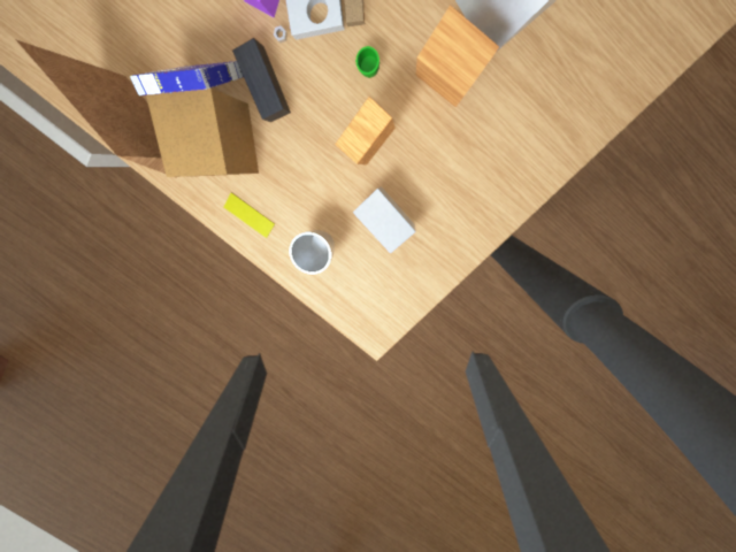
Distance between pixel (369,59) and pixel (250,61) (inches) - 7 inches
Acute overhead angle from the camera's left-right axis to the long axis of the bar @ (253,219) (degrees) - 36°
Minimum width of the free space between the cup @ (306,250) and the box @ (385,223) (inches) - 2 inches
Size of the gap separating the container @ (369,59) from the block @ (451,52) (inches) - 2 inches
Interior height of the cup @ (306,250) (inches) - 3 inches
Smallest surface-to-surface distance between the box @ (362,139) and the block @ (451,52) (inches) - 3 inches
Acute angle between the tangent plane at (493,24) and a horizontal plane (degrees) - 46°
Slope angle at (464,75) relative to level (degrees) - 0°
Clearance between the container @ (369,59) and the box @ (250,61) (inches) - 5 inches
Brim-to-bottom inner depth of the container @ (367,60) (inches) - 1 inch
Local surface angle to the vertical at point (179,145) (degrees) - 90°
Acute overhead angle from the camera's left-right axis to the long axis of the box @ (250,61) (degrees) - 69°
